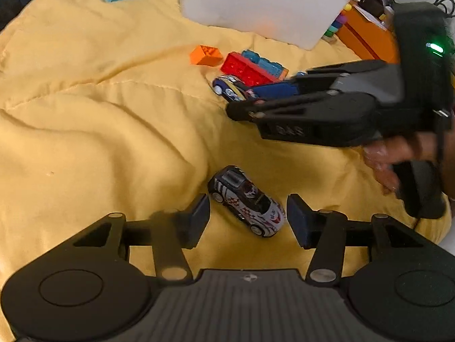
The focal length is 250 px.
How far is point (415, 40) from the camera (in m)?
0.10
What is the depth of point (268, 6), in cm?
31.6
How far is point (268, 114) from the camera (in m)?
0.17
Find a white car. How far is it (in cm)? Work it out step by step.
Pixel: (248, 203)
Edges: (215, 174), (279, 229)
Span in pixels = sqrt((279 - 215)^2 + (229 - 174)^2) = 84 px
Physical span ≈ 5.9 cm
Depth = focal length * physical span / span in pixels = 250 * 5.9 / 84 = 17.6 cm
